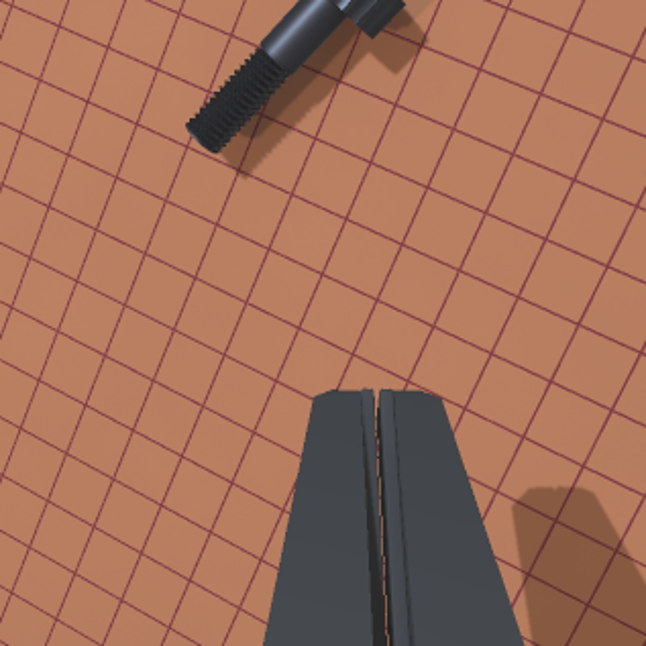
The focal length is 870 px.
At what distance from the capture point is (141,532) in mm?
264

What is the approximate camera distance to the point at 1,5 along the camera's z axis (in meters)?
0.247

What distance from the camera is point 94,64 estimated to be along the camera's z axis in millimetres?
244

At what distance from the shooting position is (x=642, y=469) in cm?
22.9

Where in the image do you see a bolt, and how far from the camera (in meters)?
[300,31], 0.210 meters

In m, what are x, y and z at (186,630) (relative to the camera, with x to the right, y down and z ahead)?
(-0.040, 0.090, 0.266)

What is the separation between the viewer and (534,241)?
0.225 meters

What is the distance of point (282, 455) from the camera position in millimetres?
250

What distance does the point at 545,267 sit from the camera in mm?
226

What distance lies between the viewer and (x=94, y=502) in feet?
0.872
